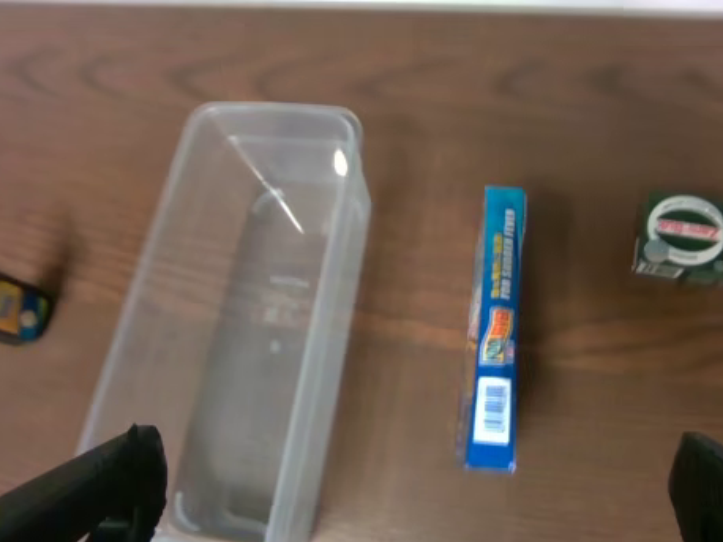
hand right of the blue box at (490, 394)?
A: Yes B: No
Answer: B: No
Which way along the image's horizontal axis does the container at (229, 342) need to go to meet the blue box at (490, 394)? Pick left or right.
A: left B: right
Answer: B: right
Taking the container at (229, 342) as the reference, is the blue box at (490, 394) farther or closer from the camera's point of view?
A: closer B: farther
Answer: A: closer
